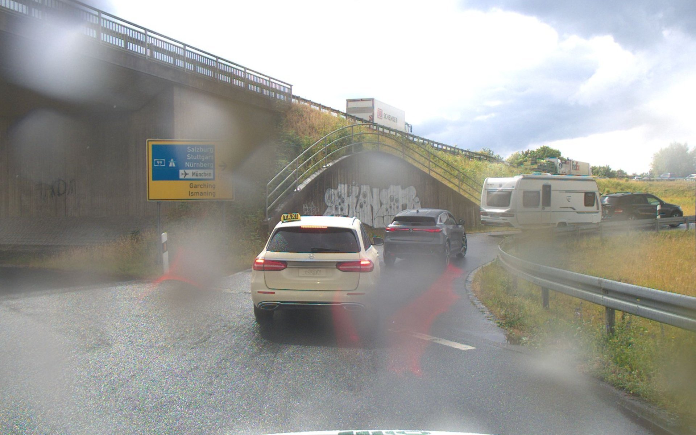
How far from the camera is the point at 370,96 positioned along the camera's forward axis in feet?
155

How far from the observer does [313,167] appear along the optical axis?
24275 mm

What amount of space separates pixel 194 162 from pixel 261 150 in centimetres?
921

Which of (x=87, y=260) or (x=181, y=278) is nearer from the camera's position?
(x=181, y=278)

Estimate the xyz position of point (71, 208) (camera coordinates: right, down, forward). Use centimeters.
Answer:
(-1196, -23, 2484)

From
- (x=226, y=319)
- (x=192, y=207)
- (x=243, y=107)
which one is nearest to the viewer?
(x=226, y=319)

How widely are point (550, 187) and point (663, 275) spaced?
548 inches

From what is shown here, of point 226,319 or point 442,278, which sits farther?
point 442,278

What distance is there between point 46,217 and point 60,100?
6.19m

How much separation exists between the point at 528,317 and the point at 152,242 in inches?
567

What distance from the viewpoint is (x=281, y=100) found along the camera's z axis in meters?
28.8

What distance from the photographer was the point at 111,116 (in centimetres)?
2401

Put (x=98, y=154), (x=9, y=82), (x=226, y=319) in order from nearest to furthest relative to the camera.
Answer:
1. (x=226, y=319)
2. (x=9, y=82)
3. (x=98, y=154)

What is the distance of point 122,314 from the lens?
55.6 feet

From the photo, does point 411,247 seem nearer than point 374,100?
Yes

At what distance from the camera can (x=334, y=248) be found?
25.1ft

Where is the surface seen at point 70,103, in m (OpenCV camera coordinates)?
(-10.45, -3.87, 21.63)

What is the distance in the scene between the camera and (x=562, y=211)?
1043 inches

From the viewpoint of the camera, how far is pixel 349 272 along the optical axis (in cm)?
764

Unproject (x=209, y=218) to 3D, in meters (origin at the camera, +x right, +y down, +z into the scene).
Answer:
(-5.26, 0.14, 21.37)

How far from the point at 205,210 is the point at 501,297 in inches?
592

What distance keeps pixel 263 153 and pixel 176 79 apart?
5.57 metres

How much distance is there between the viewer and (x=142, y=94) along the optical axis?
2245cm
